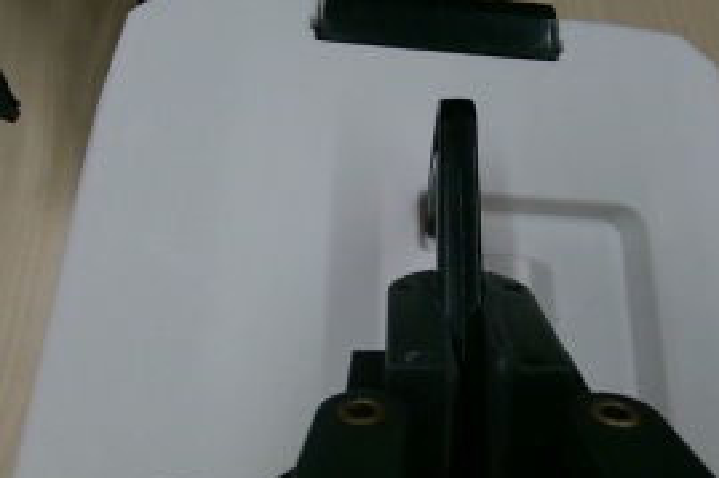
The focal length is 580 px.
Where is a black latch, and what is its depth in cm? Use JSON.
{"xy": [437, 20], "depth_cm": 15.0}
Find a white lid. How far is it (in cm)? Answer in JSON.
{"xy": [215, 289], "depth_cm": 11.2}
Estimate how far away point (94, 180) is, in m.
0.125
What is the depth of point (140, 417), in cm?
9.9
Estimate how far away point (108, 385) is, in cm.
10.1
